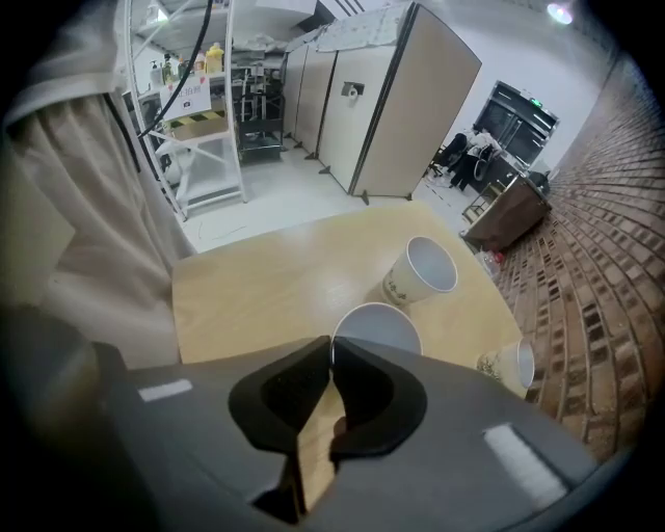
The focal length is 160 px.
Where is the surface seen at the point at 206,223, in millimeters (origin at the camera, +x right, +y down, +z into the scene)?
(-1050, -291, 1082)

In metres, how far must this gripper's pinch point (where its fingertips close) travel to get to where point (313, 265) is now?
0.128

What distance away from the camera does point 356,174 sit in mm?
1423

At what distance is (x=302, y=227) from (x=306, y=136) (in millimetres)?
2502

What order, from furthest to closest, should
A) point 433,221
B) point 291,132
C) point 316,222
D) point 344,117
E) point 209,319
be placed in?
point 291,132 > point 344,117 > point 433,221 > point 316,222 > point 209,319

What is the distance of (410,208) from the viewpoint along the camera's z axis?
373 mm

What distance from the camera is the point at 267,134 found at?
5.420 ft

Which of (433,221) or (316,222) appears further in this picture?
(433,221)

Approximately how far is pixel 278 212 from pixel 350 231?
119.0 cm

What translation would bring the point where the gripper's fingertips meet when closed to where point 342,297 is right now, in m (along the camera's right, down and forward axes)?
(0.021, 0.000, 0.101)

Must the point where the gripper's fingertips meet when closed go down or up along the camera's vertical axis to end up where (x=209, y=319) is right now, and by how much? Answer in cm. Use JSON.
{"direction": "down", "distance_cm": 2.1}

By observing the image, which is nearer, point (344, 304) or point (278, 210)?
point (344, 304)

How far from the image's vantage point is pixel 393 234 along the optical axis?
29.9 cm

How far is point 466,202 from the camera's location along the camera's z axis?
2573 millimetres

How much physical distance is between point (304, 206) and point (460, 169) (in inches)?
145.91

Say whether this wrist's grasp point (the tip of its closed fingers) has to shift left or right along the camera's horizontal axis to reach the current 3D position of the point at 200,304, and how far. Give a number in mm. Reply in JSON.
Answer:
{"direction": "left", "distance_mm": 162}

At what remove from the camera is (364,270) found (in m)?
0.238

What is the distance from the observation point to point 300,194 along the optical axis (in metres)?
1.489

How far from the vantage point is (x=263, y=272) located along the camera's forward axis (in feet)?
0.667

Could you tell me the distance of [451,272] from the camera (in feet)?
0.536

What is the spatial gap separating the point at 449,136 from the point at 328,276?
4519mm

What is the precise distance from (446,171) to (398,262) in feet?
14.723

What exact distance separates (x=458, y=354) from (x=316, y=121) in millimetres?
2456

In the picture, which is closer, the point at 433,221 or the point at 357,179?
the point at 433,221

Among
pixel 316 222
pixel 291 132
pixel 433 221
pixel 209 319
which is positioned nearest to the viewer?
pixel 209 319

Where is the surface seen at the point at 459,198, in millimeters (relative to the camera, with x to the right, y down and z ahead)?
(2596, -1220, 2552)

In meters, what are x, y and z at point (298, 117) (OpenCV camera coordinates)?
(-0.537, -2.257, 1.971)
